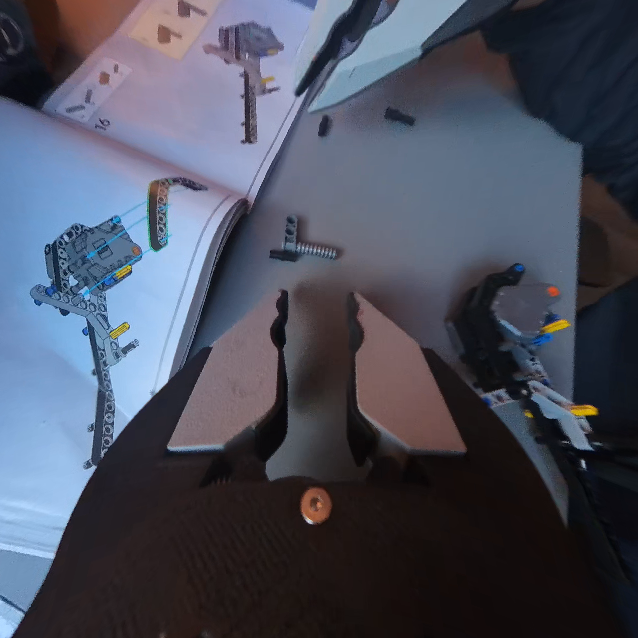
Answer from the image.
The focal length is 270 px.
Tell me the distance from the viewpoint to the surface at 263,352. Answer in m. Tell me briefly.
The surface at 263,352 appears at a camera distance of 0.092 m.
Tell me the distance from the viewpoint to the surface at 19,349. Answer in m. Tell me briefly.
The surface at 19,349 appears at a camera distance of 0.126 m.
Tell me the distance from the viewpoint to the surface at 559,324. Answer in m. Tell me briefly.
The surface at 559,324 appears at a camera distance of 0.151 m.
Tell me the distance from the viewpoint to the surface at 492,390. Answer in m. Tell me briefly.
The surface at 492,390 appears at a camera distance of 0.151 m.
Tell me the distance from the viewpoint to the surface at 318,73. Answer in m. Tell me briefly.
The surface at 318,73 appears at a camera distance of 0.155 m.
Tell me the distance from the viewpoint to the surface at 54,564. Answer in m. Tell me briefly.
The surface at 54,564 appears at a camera distance of 0.046 m.
